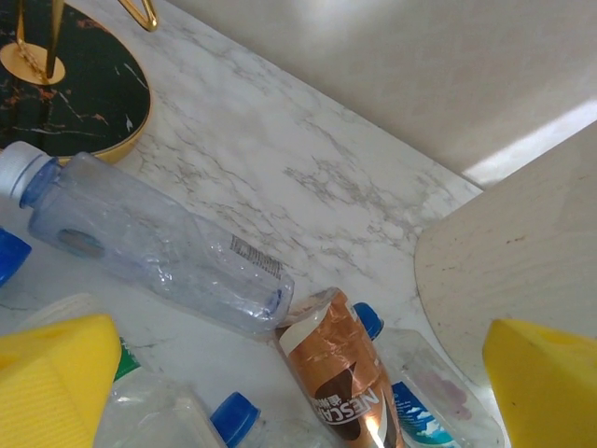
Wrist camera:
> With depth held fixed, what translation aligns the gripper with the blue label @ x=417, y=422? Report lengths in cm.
right by 8.9 centimetres and down by 19.6 centimetres
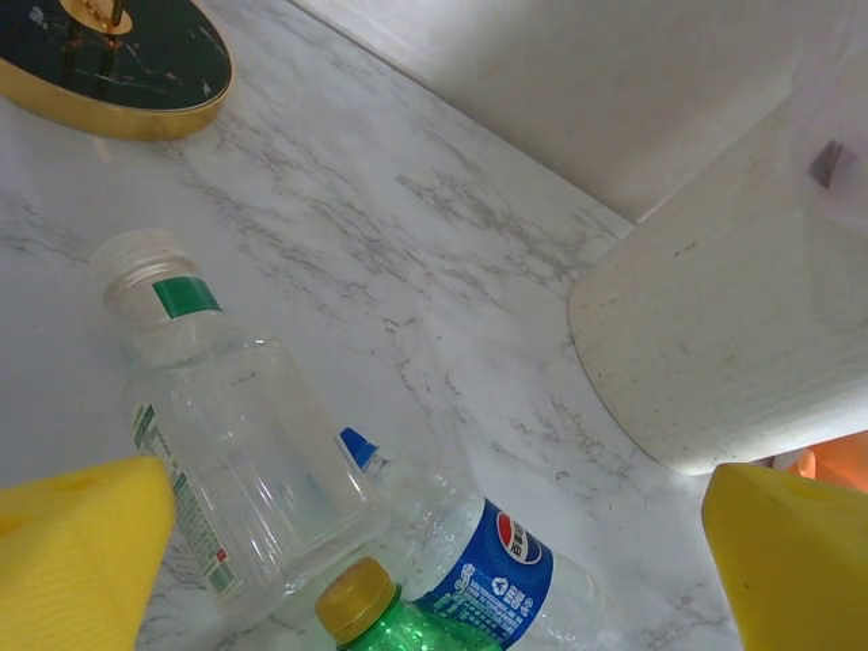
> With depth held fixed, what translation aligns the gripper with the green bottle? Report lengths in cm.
left by 2.8 centimetres and down by 11.7 centimetres
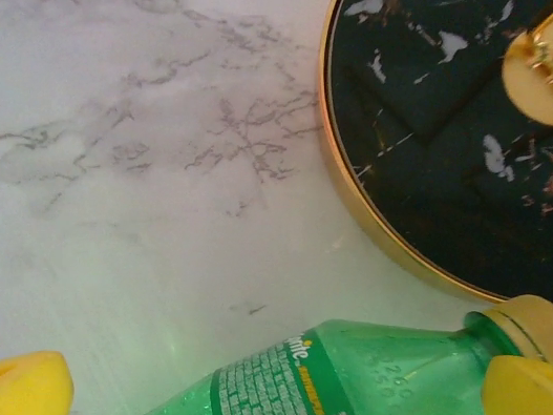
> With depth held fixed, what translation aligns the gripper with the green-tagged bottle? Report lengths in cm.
right by 1.7 centimetres and down by 0.3 centimetres
